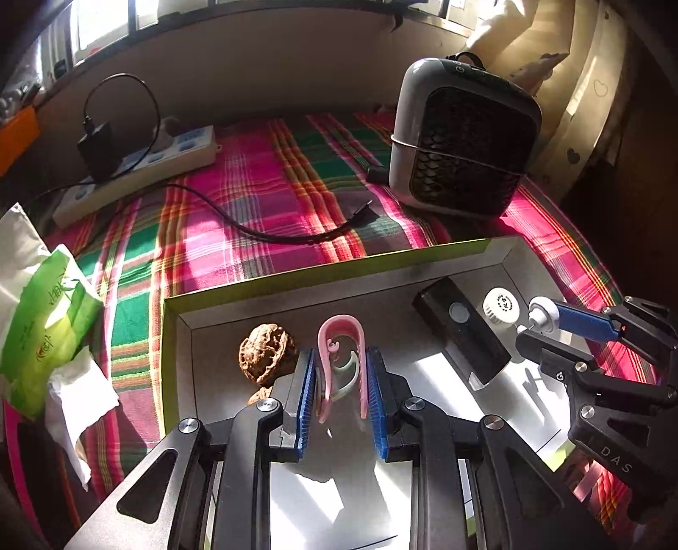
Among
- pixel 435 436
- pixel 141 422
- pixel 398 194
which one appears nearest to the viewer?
pixel 435 436

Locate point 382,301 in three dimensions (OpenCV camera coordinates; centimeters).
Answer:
(2.7, 0.9, 15.9)

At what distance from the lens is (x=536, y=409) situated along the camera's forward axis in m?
0.121

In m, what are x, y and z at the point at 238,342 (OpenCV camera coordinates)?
(-0.056, 0.031, 0.138)

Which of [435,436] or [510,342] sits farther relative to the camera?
[510,342]

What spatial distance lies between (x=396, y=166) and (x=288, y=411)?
7.18 inches

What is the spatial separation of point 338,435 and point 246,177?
234mm

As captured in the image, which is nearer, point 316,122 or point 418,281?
point 418,281

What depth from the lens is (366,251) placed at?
0.180 metres

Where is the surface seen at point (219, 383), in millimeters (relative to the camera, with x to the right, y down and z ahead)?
(-64, 52, 124)

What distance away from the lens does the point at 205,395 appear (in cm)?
11.9

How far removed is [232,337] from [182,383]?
41 millimetres

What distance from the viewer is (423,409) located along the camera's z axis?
0.242ft

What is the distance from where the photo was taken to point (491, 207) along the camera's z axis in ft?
0.617

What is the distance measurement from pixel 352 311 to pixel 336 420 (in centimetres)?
6.4

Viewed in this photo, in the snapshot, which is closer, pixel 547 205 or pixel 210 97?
pixel 547 205

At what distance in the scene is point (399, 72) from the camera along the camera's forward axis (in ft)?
1.151

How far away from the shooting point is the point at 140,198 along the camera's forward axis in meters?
0.214

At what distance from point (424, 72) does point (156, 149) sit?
0.975ft

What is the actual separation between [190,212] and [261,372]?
16.9 centimetres

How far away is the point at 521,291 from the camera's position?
0.169 meters

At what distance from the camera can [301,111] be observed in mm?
354

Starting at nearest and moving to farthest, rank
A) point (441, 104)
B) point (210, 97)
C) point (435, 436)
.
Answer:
point (435, 436), point (441, 104), point (210, 97)
